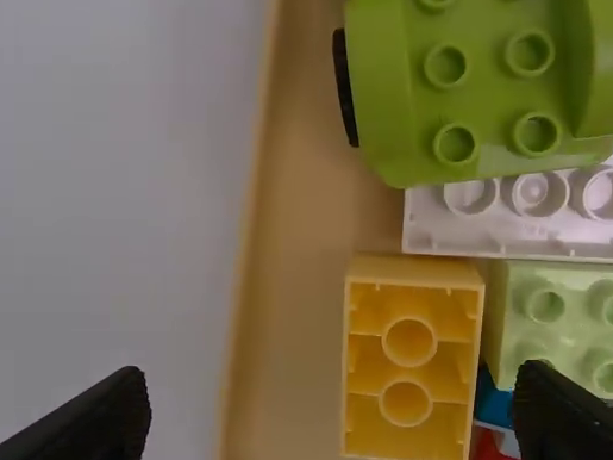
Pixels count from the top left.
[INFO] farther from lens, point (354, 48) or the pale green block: The pale green block
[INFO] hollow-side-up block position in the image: (408, 360)
